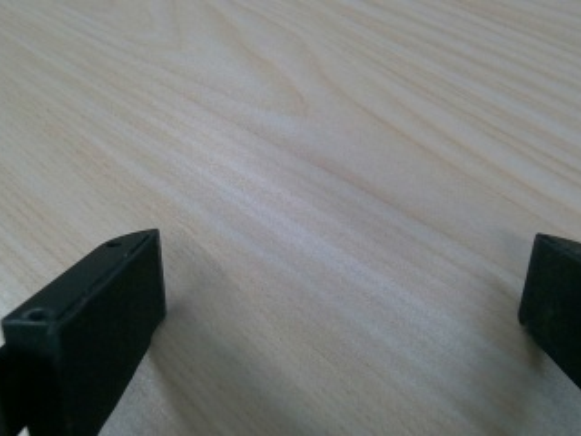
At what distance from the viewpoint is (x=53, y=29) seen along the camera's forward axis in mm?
152

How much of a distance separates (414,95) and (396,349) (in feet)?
0.275

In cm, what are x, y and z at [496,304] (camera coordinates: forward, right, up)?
(9.8, 5.2, -2.2)

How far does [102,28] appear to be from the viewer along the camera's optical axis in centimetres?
15.1

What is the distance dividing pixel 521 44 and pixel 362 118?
0.071m

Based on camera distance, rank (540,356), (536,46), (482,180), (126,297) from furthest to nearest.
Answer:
(536,46) > (482,180) > (540,356) > (126,297)

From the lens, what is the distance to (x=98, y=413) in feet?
0.207

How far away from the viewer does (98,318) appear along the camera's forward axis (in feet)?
0.199

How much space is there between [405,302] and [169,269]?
0.203 feet

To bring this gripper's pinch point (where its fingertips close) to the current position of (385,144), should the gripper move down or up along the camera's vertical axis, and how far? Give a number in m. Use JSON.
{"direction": "up", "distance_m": 0.029}

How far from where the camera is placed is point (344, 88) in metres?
0.134

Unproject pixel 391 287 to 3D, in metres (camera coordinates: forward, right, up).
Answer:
(0.101, 0.026, -0.018)

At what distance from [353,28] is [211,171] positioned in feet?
0.262

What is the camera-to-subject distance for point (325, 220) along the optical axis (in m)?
0.110

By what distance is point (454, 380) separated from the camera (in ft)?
0.296

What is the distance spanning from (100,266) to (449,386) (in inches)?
3.08

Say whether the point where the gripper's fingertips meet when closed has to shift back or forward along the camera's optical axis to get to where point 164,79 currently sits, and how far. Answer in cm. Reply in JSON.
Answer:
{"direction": "forward", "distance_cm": 2.6}

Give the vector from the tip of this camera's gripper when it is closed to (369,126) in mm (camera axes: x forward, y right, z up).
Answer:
(14, 13, 36)

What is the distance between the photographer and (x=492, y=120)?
0.126 meters

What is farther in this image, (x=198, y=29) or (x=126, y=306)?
(x=198, y=29)

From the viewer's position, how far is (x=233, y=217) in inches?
4.40

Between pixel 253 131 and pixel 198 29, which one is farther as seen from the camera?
pixel 198 29

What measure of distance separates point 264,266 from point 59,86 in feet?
0.324

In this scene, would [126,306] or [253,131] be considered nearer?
[126,306]

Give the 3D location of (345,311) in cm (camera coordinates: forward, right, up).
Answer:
(9.9, 1.4, -2.3)

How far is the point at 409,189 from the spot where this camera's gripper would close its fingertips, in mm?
27

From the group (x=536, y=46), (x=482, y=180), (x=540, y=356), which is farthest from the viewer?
(x=536, y=46)
